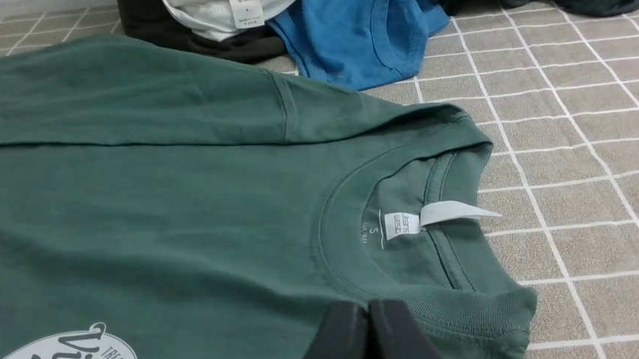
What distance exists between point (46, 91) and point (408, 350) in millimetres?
490

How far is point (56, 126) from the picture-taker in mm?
500

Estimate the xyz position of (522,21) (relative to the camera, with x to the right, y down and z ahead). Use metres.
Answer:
(0.181, -0.141, 0.599)

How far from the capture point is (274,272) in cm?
35.9

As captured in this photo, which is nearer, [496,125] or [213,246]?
[213,246]

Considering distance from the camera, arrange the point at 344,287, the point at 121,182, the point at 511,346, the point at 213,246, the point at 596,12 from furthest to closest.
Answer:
the point at 596,12 → the point at 121,182 → the point at 213,246 → the point at 344,287 → the point at 511,346

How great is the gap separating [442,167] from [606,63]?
7.51 inches

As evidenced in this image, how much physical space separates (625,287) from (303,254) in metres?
0.162

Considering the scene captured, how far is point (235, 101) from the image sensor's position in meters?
0.509

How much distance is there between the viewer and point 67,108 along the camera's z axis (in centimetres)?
50.1

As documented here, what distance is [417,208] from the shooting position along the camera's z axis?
0.391 meters

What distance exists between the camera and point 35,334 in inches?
13.48

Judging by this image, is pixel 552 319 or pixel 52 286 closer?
pixel 552 319

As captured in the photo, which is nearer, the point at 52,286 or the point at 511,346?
the point at 511,346

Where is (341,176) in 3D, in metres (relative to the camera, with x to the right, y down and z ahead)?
(0.014, -0.002, 0.428)

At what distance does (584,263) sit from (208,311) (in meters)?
0.190

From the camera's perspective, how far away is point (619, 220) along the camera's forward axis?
362 mm

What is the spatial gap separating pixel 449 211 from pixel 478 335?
9.4 cm

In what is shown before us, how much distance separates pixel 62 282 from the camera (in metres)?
0.372

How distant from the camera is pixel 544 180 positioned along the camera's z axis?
39.9 centimetres

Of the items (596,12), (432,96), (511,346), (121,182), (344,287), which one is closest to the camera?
(511,346)

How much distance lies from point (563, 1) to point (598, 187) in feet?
0.953

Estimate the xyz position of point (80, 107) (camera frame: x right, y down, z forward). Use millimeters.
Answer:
(-174, -53, 501)
